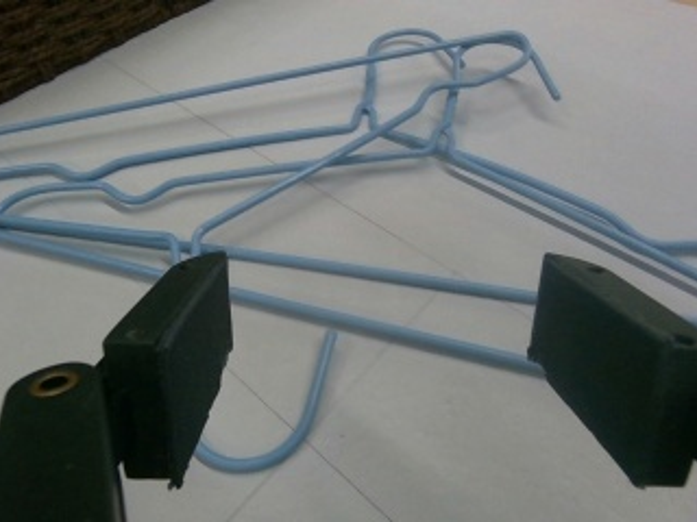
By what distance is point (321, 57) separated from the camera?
1.013 feet

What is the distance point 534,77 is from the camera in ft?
0.949

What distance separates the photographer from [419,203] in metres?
0.229

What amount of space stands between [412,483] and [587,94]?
240mm

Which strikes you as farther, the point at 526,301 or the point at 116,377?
the point at 526,301

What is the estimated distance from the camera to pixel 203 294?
3.26 inches

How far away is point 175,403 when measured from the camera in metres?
0.070

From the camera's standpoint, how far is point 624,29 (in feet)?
1.046

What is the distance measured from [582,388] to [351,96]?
0.234m

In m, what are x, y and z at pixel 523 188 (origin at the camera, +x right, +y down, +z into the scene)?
(0.085, -0.036, 0.232)

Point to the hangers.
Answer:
(329, 162)

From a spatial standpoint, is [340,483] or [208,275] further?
[340,483]

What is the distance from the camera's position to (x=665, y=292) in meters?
0.195

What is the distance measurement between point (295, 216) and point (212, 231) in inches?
1.56

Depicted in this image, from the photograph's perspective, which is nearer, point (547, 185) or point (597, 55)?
point (547, 185)

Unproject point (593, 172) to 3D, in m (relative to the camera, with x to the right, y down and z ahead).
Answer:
(0.123, -0.044, 0.239)

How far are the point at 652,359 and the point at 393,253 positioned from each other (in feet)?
0.473

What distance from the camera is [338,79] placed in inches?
11.55
